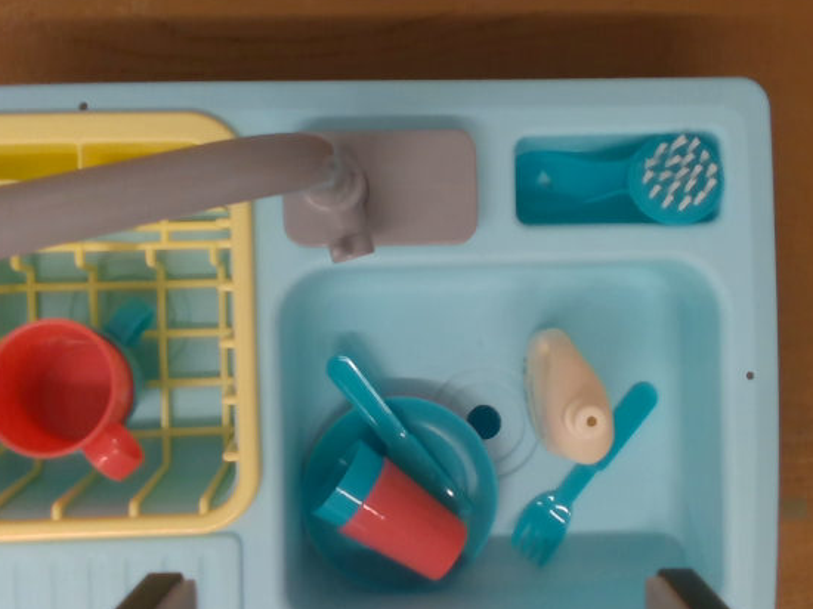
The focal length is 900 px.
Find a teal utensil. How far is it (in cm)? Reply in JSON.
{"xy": [405, 450], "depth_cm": 44.8}
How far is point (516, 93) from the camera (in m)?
0.40
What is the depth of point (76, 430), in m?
0.42
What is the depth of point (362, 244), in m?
0.35
